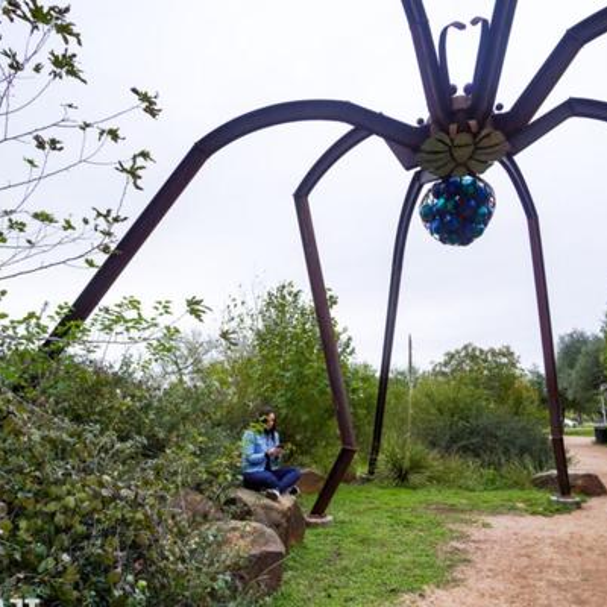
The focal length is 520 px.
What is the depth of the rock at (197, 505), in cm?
340.8
